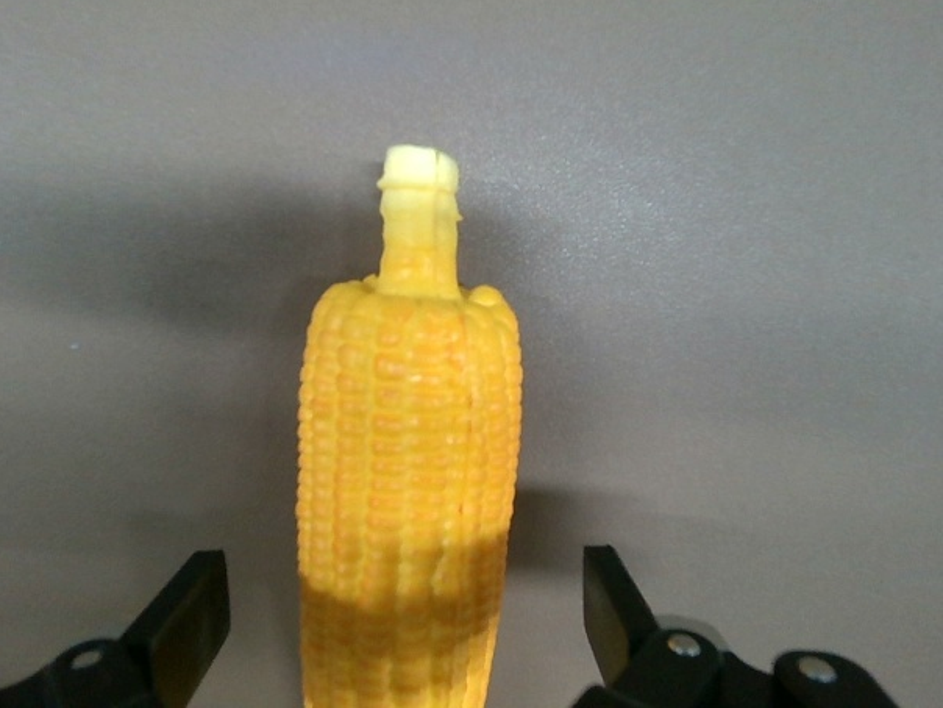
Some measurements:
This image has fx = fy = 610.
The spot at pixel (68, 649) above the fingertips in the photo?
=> No.
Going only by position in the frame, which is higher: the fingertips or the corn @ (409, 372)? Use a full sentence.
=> The corn @ (409, 372) is higher in the frame.
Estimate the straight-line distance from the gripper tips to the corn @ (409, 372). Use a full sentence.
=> The gap between the jaw tips and the corn @ (409, 372) is about 72 mm.
